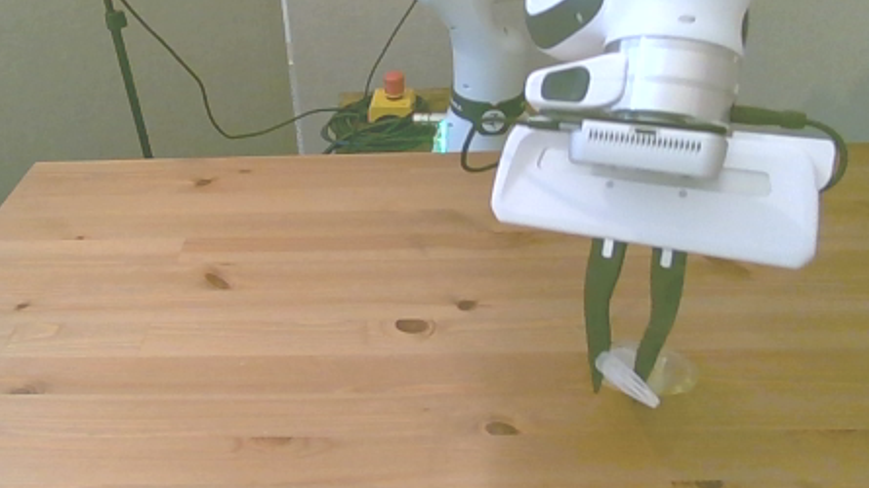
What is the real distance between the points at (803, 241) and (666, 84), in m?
0.120
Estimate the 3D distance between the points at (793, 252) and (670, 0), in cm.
16.6
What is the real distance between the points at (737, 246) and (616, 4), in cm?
17.1
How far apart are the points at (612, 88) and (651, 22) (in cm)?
4.5
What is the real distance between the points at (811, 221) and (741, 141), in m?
0.061
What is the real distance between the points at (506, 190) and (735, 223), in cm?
14.3
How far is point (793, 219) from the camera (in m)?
0.449
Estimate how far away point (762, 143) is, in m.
0.459
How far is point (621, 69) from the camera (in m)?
0.476
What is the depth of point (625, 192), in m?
0.491
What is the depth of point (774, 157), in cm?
45.5
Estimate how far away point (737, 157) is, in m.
0.464
